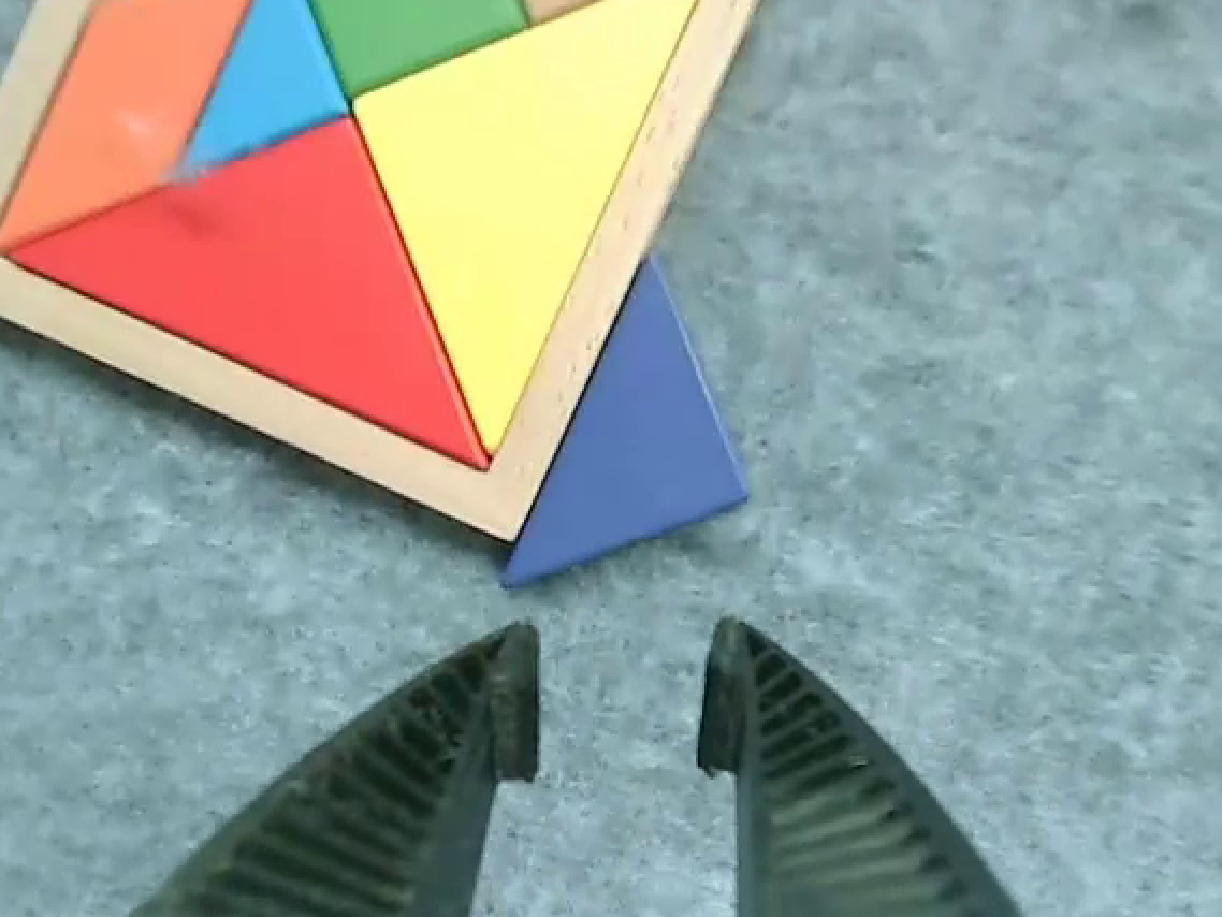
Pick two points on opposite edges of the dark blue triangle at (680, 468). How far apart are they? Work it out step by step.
Physical span ≈ 3.4 cm
Opposite edges: (573, 420), (743, 497)
Span in the image = √((743 − 573)² + (497 − 420)²) = 187 px
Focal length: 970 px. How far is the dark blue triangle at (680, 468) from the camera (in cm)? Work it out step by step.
Depth = focal length × physical span ÷ span in the image = 970 × 3.4 ÷ 187 = 17.6 cm
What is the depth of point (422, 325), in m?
0.175
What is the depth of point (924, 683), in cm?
18.0
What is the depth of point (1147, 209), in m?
0.177
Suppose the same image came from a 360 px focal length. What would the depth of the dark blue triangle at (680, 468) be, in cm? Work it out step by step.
Depth = focal length × physical span ÷ span in the image = 360 × 3.4 ÷ 187 = 6.5 cm
